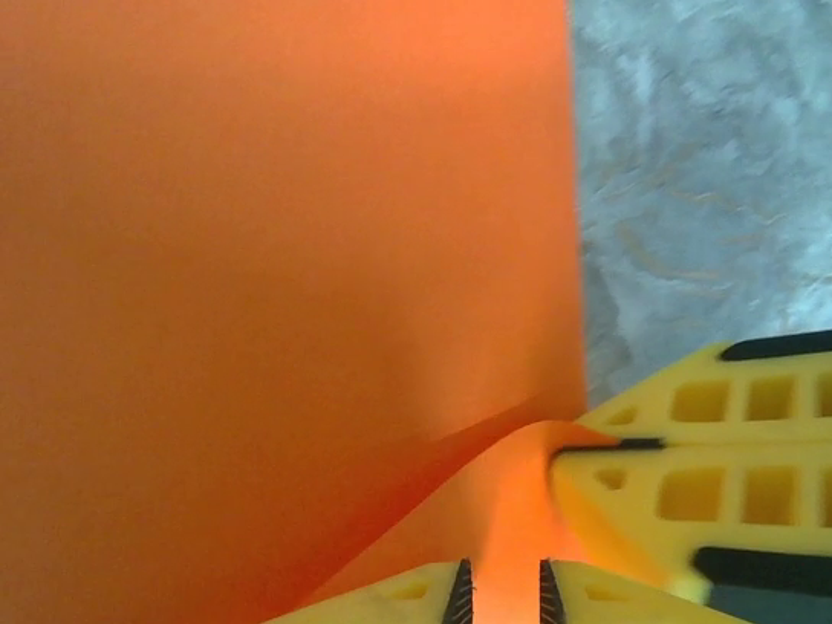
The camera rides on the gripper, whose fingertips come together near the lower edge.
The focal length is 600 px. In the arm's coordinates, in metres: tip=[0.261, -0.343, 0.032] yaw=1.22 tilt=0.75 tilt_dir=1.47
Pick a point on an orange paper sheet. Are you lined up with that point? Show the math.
Orange paper sheet: at (291, 266)
Where the gripper would land if lowered straight down: (440, 547)
Error right in the picture ≈ -0.022 m
Error up in the picture ≈ 0.051 m
Picture right, in the arm's axes = (cos(yaw), sin(yaw)) = (cos(1.22), sin(1.22)) = (0.344, 0.939)
Picture up, in the arm's axes = (-sin(yaw), cos(yaw)) = (-0.939, 0.344)
Move = error right · picture right + error up · picture up = -0.022 · (0.344, 0.939) + 0.051 · (-0.939, 0.344) = (-0.055, -0.003) m
Goal = tip + move = (0.261, -0.343) + (-0.055, -0.003) = (0.206, -0.346) m
Distance to move = √((-0.055)² + (-0.003)²) = 0.055 m
Lined up (within 0.02 m)? 0.055 ≥ 0.02, so no
